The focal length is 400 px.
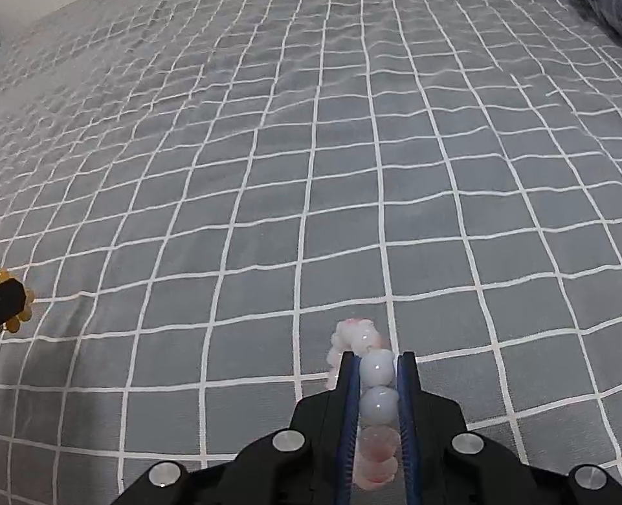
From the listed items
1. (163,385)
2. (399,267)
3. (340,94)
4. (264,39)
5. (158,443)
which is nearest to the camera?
(158,443)

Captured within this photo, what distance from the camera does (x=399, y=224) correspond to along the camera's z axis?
0.792 ft

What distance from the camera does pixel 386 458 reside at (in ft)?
0.349

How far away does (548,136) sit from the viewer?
0.908 feet

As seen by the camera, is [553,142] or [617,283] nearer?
[617,283]

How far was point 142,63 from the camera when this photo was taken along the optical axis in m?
0.514

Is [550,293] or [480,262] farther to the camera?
[480,262]

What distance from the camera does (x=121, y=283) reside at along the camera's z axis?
9.94 inches

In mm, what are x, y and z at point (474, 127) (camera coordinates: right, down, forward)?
(131, -104, 296)

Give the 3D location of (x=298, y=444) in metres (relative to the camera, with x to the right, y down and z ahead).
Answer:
(-0.004, 0.037, 0.072)

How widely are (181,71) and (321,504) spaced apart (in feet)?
1.688

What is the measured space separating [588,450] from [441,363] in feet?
0.284

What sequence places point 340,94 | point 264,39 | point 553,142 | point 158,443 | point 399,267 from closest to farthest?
1. point 158,443
2. point 399,267
3. point 553,142
4. point 340,94
5. point 264,39

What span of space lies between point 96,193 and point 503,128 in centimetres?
36.1

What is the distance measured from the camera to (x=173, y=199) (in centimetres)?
29.8

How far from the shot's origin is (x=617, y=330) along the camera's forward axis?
0.164 meters

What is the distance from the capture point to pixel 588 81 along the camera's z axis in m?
0.328

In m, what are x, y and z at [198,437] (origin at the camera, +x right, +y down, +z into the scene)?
(-0.059, 0.089, 0.177)

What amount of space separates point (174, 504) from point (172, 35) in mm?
674

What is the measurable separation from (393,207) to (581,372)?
0.498 feet

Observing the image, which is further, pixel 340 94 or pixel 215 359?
pixel 340 94

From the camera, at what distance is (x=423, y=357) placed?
0.184 m

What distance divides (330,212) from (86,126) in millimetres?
372
